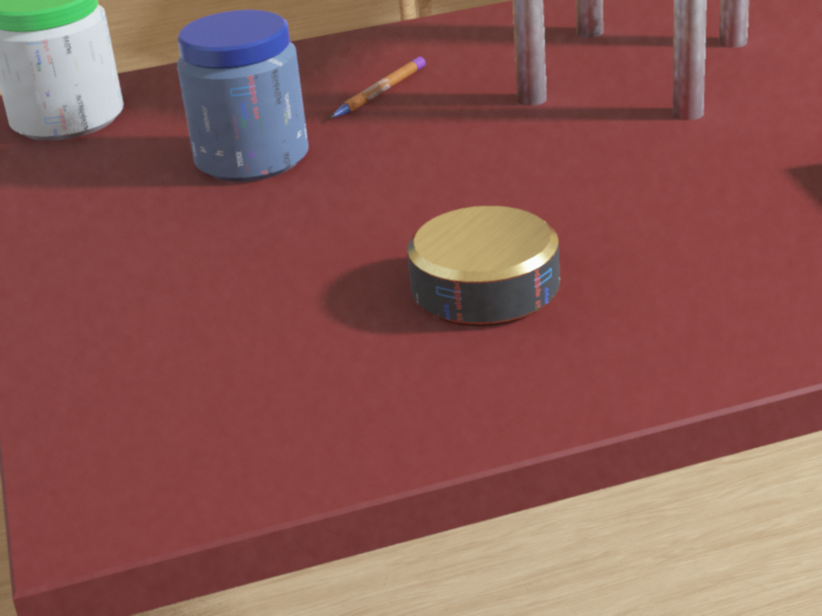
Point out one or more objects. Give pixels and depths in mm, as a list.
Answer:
- pen (379, 86): 1073 mm

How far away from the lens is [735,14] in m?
1.087

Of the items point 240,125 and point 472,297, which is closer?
point 472,297

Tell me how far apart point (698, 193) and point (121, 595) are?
452mm

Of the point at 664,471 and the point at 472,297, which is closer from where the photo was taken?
the point at 664,471

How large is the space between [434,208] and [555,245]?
0.141m

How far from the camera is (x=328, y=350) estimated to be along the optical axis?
0.772 metres

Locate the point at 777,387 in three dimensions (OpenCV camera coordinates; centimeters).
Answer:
(18.3, 4.0, 70.8)

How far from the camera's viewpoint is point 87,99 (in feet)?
3.416

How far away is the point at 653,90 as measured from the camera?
1.042 m

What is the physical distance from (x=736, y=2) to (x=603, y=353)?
44.8 centimetres

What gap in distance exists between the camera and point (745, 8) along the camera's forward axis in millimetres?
1087

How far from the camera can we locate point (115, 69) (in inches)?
42.00

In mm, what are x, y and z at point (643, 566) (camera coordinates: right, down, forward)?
(259, 288, 1576)

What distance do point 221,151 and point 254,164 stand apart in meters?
0.024

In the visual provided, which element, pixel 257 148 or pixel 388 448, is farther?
pixel 257 148

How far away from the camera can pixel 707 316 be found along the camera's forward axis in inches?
30.34

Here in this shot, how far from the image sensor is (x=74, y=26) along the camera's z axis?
3.338ft
